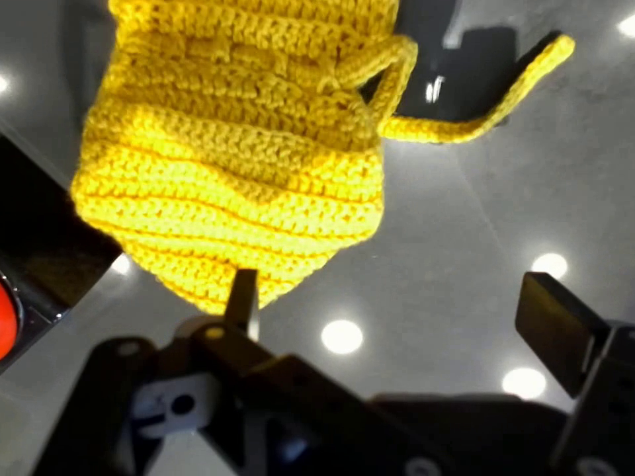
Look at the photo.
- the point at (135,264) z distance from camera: 0.334 meters
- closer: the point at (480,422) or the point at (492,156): the point at (480,422)
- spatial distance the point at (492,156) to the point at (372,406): 0.222 meters
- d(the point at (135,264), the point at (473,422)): 0.290 meters
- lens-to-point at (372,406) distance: 0.086 meters
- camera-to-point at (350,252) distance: 0.312 meters
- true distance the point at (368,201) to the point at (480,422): 0.170 meters
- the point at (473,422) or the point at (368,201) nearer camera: the point at (473,422)
